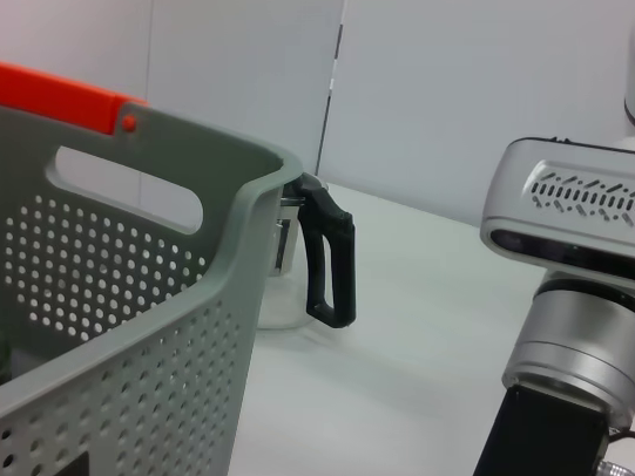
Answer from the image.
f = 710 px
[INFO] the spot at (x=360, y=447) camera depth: 45.9 centimeters
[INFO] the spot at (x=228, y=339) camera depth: 32.4 centimeters
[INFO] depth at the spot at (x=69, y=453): 23.6 centimeters
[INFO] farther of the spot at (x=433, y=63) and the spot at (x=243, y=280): The spot at (x=433, y=63)
